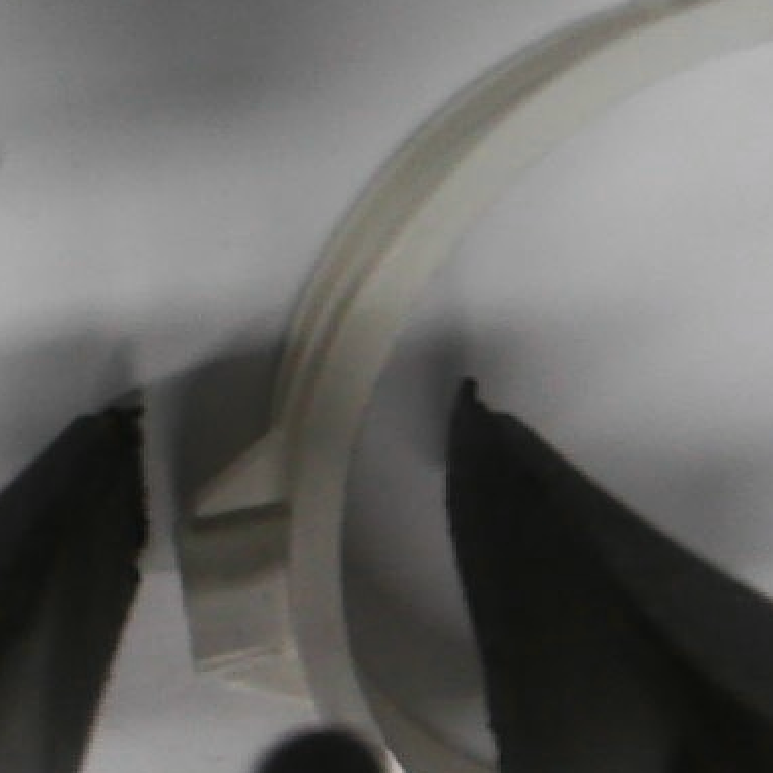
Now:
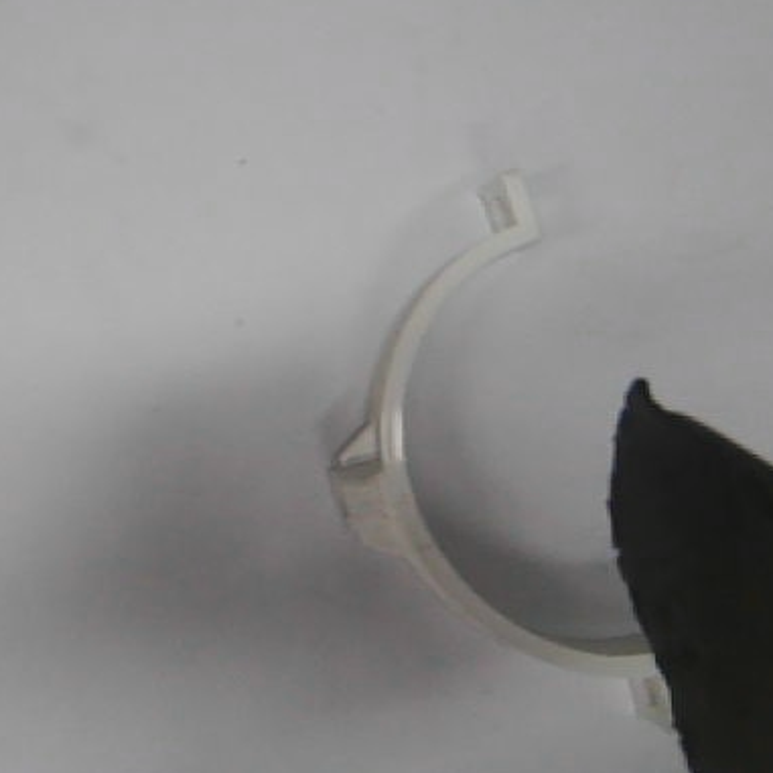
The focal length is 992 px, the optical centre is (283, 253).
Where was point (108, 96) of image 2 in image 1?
out of view
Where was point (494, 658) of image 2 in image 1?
out of view
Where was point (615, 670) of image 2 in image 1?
out of view
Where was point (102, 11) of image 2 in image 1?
out of view
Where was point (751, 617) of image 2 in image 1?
on the gripper
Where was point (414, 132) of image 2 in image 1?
out of view
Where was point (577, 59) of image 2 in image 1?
out of view
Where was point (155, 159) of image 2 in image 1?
out of view
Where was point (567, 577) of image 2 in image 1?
hidden
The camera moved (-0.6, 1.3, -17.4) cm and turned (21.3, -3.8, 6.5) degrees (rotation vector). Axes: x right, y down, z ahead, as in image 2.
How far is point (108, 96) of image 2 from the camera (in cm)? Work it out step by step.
Match in image 1: out of view, so can't triangulate
Depth ≈ 28.8 cm
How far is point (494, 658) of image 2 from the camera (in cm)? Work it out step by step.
Match in image 1: out of view, so can't triangulate
Depth ≈ 27.1 cm
